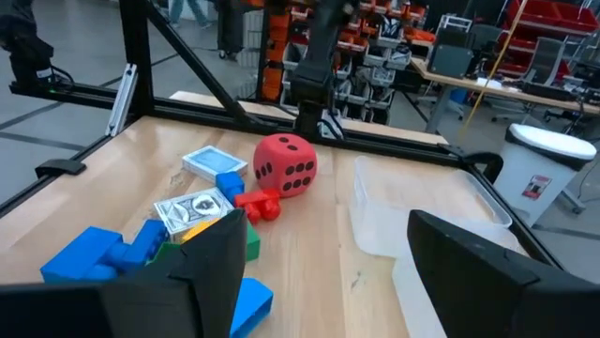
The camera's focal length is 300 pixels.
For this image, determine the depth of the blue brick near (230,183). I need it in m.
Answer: approx. 0.449 m
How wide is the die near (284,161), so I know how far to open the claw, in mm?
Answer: approx. 101 mm
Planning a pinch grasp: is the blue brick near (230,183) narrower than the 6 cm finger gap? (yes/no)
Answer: yes
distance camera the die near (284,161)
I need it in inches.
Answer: approx. 17.7 in
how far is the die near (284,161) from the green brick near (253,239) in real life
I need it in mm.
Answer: approx. 134 mm
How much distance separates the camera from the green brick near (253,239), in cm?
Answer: approx. 36.2 cm
